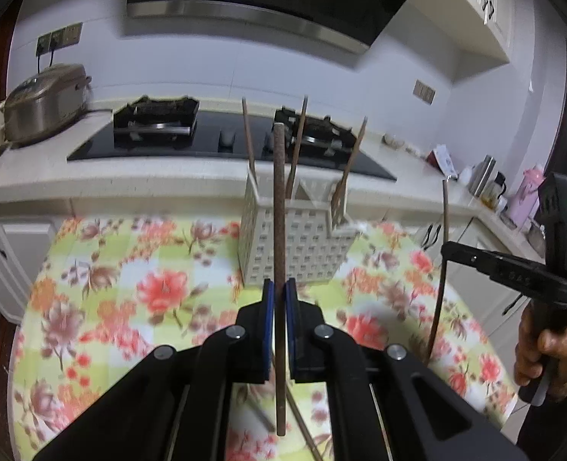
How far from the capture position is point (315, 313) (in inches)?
3.67

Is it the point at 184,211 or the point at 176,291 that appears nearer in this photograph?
the point at 176,291

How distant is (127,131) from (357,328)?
2.074 ft

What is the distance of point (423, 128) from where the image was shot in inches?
43.94

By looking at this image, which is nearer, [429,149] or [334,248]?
[334,248]

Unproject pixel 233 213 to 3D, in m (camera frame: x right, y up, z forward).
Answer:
(-0.095, 0.031, 0.437)

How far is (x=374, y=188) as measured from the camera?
491 mm

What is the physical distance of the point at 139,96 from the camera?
2.182ft

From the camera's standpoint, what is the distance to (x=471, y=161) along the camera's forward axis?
0.947 metres

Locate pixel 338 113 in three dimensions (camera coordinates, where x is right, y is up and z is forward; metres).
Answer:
(0.255, 0.536, 0.956)

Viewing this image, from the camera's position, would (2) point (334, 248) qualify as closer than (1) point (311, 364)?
No

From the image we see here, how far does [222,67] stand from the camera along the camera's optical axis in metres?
0.703

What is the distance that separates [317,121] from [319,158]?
0.689ft

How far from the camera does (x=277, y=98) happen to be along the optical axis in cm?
84.8

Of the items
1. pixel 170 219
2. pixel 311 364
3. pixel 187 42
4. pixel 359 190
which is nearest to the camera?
pixel 311 364

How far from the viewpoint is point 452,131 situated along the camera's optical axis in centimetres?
103.1

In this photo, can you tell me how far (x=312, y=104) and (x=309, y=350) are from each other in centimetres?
102.1

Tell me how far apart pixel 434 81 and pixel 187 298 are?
4.911ft

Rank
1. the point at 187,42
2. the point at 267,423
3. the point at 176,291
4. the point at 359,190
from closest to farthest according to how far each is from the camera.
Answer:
the point at 267,423, the point at 176,291, the point at 359,190, the point at 187,42

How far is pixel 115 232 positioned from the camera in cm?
33.5

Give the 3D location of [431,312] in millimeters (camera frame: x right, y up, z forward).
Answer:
(283, -156, 361)

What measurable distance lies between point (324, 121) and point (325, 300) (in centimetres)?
59.8

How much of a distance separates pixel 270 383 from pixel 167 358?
21.0 cm
